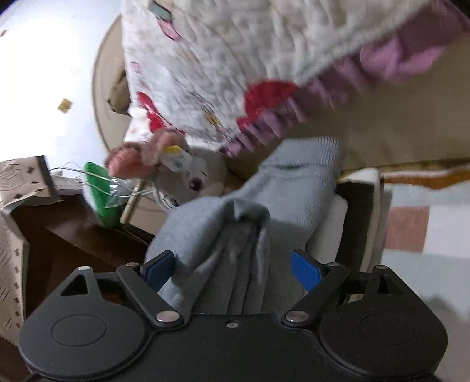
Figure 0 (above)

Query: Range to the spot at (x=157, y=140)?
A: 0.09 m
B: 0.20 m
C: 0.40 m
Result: C
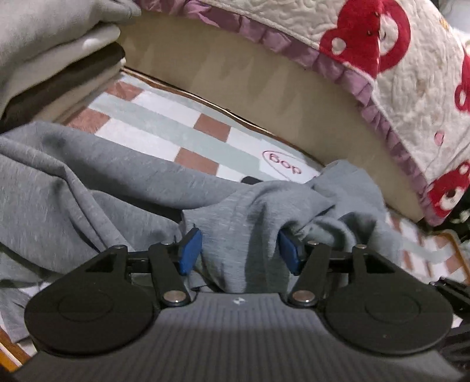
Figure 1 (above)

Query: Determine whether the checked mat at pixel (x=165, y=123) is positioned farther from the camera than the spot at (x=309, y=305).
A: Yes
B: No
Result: A
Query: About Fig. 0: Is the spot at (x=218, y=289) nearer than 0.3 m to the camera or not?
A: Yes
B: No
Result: A
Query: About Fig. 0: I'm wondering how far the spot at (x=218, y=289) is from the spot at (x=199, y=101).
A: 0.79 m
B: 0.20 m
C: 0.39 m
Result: C
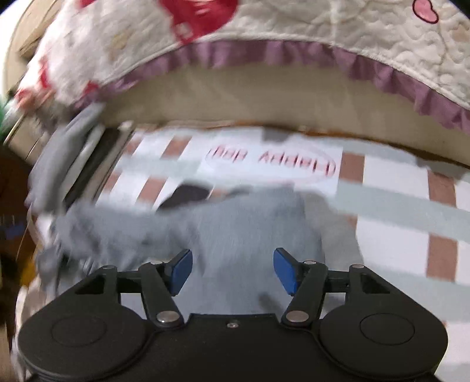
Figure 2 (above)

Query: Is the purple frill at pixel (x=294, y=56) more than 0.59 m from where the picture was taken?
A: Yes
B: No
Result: B
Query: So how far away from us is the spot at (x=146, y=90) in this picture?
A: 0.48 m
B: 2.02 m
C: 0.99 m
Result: A
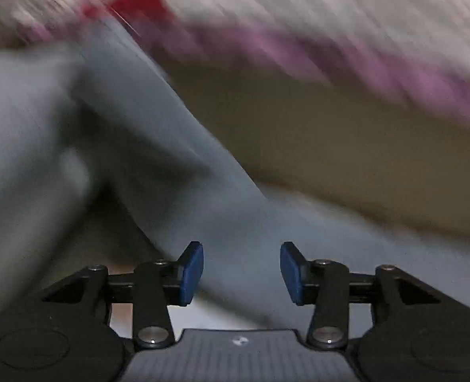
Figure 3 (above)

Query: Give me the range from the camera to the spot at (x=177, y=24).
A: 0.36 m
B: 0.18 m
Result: A
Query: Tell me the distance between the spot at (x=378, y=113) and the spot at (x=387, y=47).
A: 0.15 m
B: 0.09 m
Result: B
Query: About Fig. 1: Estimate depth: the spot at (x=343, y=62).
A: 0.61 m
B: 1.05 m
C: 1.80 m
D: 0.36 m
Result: D
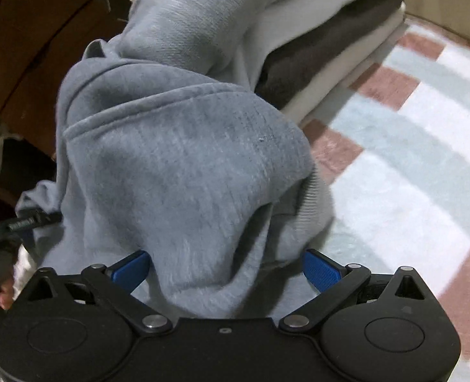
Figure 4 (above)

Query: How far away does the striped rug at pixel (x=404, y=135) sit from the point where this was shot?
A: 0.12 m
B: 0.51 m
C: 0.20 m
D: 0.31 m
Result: C
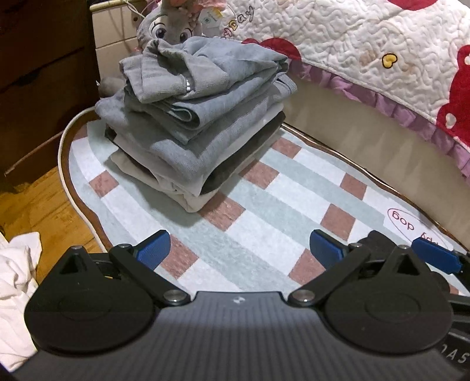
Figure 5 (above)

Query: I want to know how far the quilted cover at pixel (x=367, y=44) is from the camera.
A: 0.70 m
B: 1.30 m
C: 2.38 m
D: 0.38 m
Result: D
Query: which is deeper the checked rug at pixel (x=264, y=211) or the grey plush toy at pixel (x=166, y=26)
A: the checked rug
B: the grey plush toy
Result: B
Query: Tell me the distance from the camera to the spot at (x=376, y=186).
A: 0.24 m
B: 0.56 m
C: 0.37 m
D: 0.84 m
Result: B
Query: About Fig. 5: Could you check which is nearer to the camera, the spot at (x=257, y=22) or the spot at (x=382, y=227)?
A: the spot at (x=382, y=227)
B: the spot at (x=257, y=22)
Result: A
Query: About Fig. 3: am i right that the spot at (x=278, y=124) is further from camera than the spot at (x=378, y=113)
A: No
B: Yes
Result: B
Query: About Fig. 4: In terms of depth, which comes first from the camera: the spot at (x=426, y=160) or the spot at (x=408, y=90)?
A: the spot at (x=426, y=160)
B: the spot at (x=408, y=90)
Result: A
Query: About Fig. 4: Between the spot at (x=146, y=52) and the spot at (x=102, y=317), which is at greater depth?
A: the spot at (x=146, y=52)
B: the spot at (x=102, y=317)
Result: A
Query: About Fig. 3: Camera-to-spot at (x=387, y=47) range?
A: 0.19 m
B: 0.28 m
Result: B
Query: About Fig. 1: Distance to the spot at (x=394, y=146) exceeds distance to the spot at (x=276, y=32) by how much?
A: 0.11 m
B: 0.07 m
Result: B
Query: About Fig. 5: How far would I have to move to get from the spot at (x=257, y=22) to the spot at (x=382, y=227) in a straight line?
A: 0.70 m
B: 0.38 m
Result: A
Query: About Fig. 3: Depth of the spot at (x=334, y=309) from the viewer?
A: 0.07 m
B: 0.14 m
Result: A
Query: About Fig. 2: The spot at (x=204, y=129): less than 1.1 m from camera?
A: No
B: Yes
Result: B
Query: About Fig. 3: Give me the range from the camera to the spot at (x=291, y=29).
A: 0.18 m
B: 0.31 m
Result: B
